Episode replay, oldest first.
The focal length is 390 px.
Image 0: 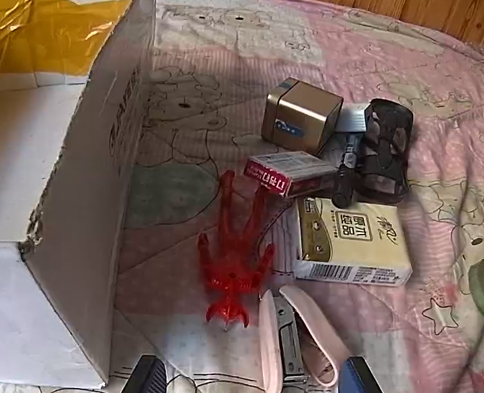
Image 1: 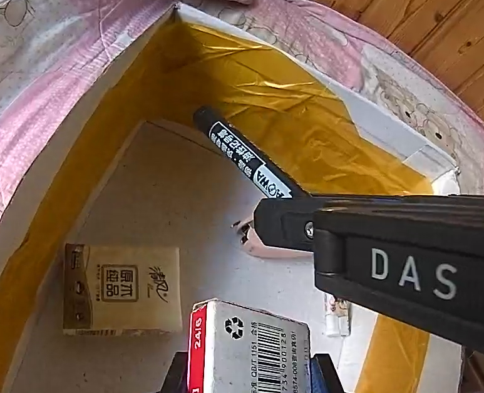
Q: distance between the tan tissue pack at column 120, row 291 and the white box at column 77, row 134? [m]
My estimate is 0.098 meters.
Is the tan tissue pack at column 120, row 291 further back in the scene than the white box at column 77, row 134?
yes
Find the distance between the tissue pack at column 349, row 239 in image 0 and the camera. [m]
It's 0.233 meters away.
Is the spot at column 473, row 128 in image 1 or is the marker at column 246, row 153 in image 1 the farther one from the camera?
I think the spot at column 473, row 128 in image 1.
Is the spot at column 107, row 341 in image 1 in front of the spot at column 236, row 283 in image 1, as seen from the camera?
yes
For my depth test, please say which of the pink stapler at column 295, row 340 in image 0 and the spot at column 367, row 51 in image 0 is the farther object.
The spot at column 367, row 51 in image 0, by depth.
